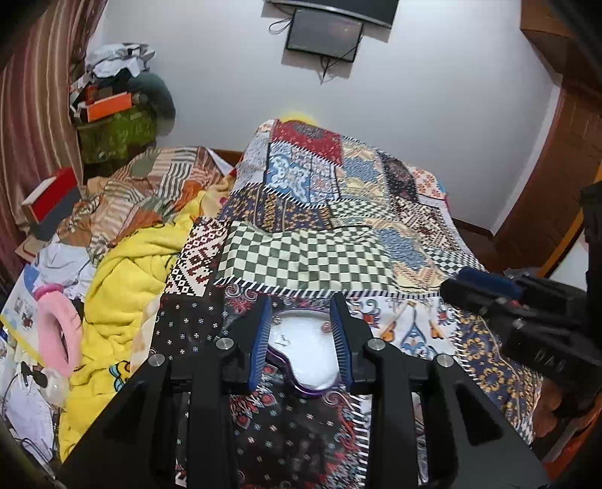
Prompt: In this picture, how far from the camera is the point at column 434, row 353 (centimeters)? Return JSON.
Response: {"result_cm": 26.8}

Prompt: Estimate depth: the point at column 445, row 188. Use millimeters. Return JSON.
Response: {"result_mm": 1600}

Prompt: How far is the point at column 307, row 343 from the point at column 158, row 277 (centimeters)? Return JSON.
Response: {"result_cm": 26.1}

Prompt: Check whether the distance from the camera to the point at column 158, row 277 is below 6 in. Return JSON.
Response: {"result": false}

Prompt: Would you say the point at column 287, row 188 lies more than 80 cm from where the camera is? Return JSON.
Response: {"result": false}

